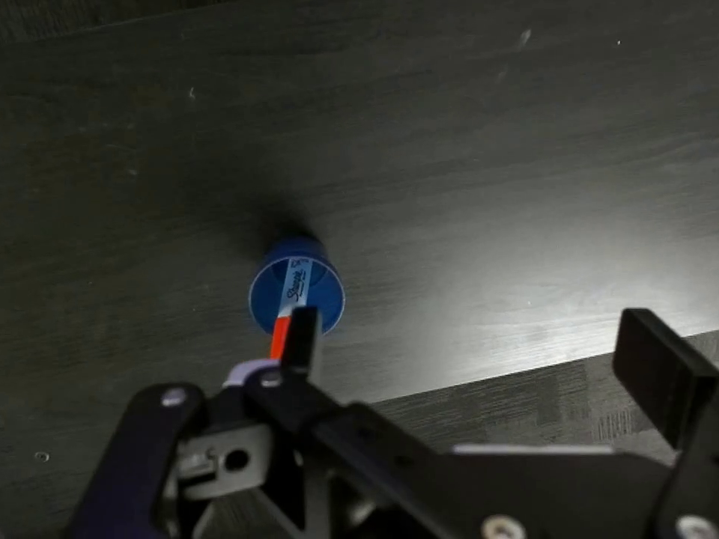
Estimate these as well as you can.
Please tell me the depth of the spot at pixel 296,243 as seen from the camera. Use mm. Looks like 466 mm.
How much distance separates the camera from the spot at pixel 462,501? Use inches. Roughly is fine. Looks like 3 in.
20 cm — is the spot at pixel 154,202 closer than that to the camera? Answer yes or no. No
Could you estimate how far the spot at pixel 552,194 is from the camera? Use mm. Looks like 506 mm.
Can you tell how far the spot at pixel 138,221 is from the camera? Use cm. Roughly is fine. Somewhere near 48 cm.
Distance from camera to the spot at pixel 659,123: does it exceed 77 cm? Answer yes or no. No
